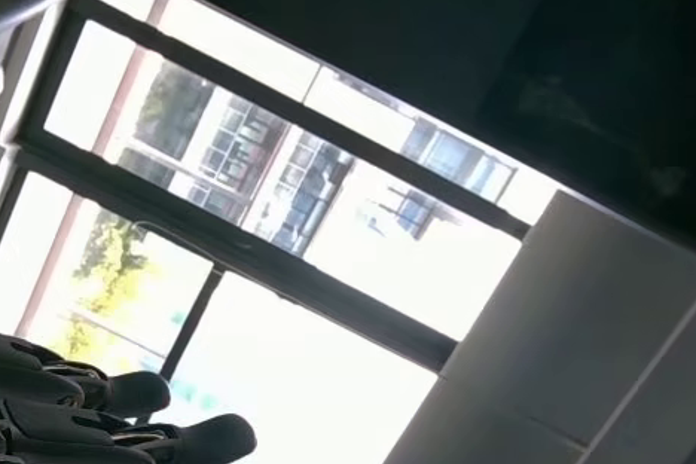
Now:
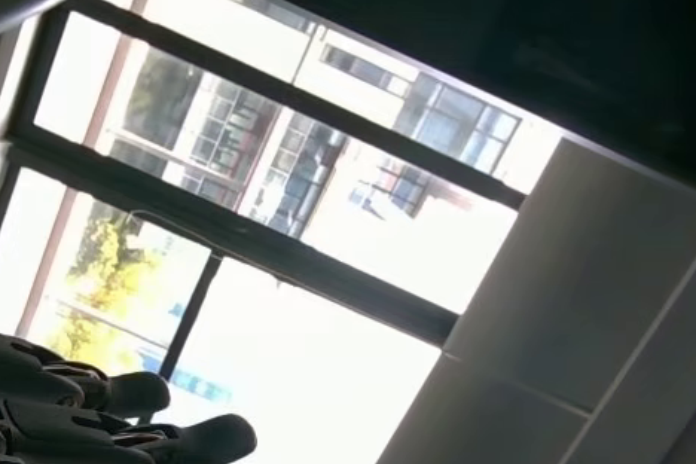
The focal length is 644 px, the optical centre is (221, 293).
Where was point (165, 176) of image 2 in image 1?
[172, 187]
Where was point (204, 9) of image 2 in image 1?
[218, 27]
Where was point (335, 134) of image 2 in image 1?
[343, 154]
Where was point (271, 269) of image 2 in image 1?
[271, 286]
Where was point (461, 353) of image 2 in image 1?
[459, 379]
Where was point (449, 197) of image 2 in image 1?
[455, 221]
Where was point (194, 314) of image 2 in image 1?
[193, 324]
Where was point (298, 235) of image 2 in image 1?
[302, 251]
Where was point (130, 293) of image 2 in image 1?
[131, 299]
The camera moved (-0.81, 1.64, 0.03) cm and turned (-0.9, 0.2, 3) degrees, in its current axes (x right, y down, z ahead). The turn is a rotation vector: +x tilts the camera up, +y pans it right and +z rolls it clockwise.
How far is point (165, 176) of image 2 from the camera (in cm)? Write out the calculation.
Match in image 1: (172, 187)
Lens distortion: small
Without the rotation = (172, 187) rotated by (0.9, -0.2, -3) degrees = (164, 179)
Parallax in y = 179 - 176 = 3 px, too small to triangulate
Estimated depth ≈ 292.6 cm
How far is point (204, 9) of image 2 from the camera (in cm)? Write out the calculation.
Match in image 1: (218, 27)
Lens distortion: small
Without the rotation = (218, 27) rotated by (0.9, -0.2, -3) degrees = (201, 16)
Parallax in y = 16 - 9 = 7 px, too small to triangulate
Estimated depth ≈ 275.1 cm
